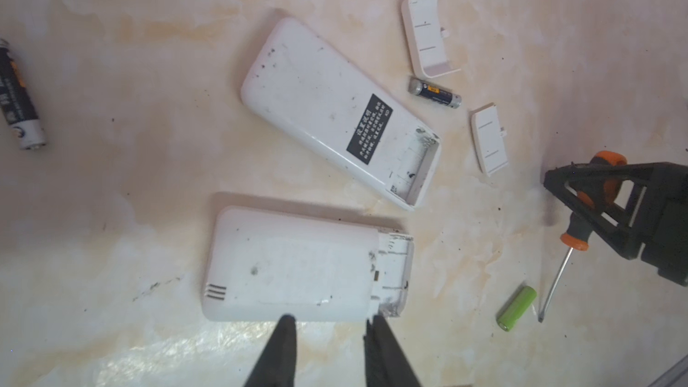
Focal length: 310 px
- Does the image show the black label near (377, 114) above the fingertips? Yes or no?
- yes
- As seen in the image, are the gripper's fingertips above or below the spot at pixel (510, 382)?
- above
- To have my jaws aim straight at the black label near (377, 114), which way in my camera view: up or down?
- up
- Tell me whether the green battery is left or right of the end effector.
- right
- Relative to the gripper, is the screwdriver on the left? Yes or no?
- no
